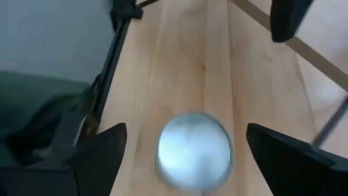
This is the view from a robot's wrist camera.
Exercise: find the lateral displacement from the fingertips to the cherry can @ x=194, y=145. Tell me briefly.
Just about 0.8 centimetres right.
Work out how far the cherry can @ x=194, y=145 is from the camera's viewpoint. Tell me briefly.
Looks like 15.0 centimetres.
In the wrist cam, what up/down offset separates the end effector's pointing axis from the cherry can @ x=194, y=145? Tell me briefly.
Nudge it 3.3 centimetres down.
